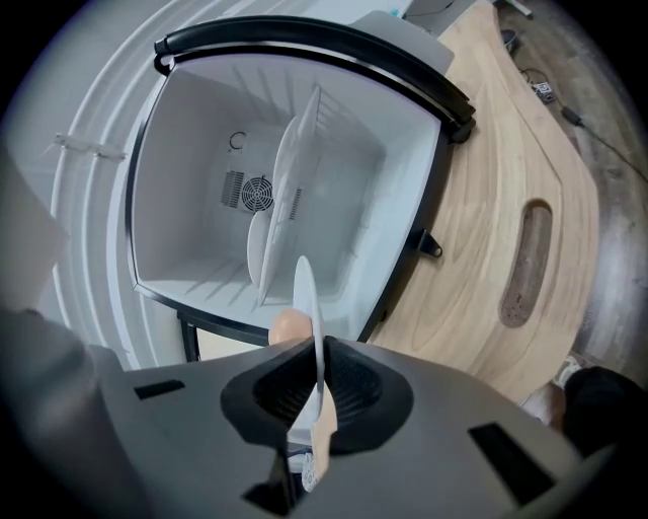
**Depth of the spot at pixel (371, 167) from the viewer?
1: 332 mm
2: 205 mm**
1

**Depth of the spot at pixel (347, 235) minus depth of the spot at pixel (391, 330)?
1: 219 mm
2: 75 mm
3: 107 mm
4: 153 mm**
4

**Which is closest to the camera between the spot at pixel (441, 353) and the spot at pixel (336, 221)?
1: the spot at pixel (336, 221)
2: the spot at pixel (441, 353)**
2

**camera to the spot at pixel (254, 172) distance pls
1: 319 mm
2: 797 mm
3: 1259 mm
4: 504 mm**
1

